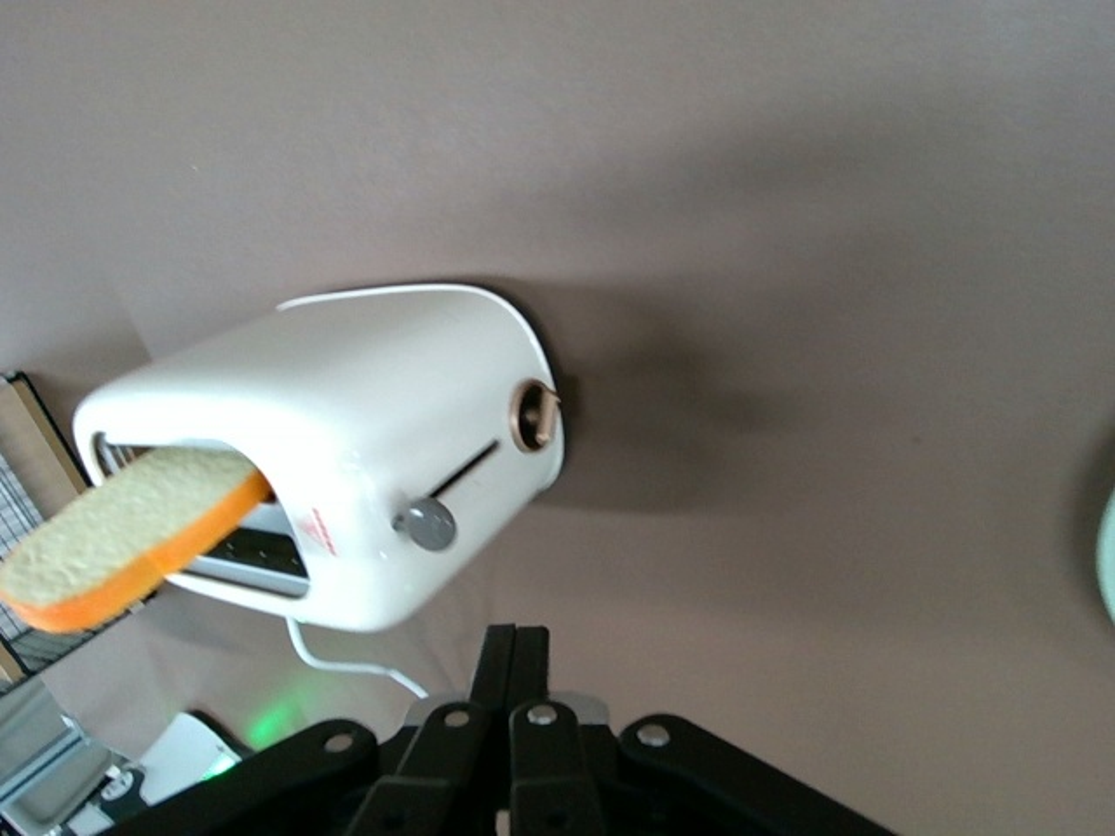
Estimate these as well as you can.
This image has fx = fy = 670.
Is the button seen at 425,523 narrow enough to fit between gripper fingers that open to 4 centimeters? yes
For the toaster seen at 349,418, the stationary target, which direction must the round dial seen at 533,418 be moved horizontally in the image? left
